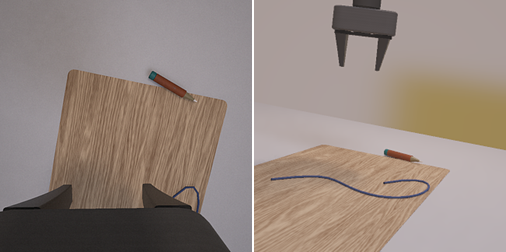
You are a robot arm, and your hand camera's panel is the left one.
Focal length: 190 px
- nearer to lens (the spot at pixel (242, 192) / the spot at pixel (11, 28)): spot at pixel (11, 28)
- the spot at pixel (52, 144) distance to camera (mm): 310
- the marker @ (170, 86) depth estimate (mm): 295
- the spot at pixel (116, 34) z-depth (mm): 296
- the spot at pixel (197, 27) depth (from camera) (mm): 300
- the spot at pixel (189, 204) depth (mm): 332
- distance from camera to the spot at pixel (130, 92) (mm): 306
- spatial distance the spot at pixel (189, 204) to the marker @ (170, 86) (mm): 203
